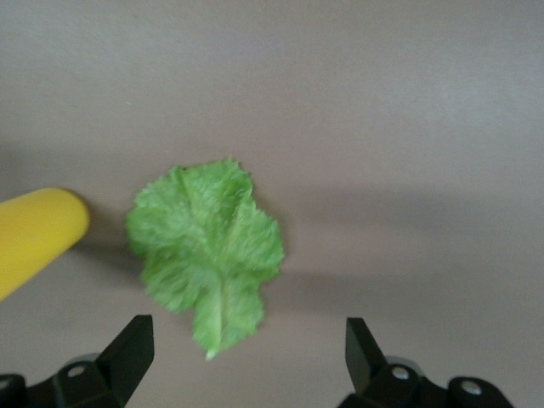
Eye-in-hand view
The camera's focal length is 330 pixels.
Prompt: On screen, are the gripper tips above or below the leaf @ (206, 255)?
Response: below

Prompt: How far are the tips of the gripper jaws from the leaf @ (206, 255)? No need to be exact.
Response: 10 centimeters

